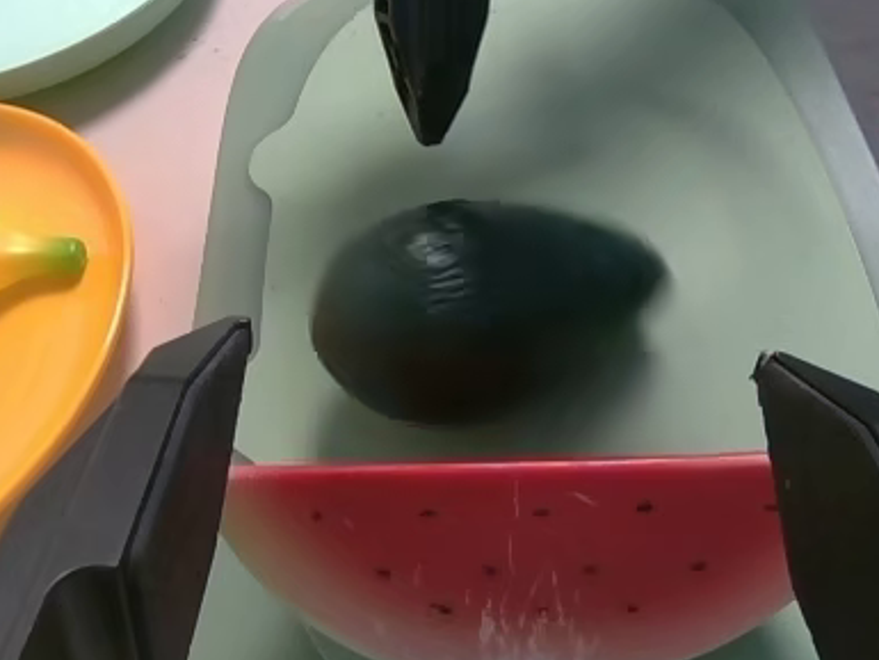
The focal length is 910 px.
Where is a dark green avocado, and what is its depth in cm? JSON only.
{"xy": [473, 302], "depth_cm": 22.8}
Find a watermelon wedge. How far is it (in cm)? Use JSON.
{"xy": [530, 556], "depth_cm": 15.1}
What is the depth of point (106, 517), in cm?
8.4
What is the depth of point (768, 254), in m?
0.269
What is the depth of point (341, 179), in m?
0.310
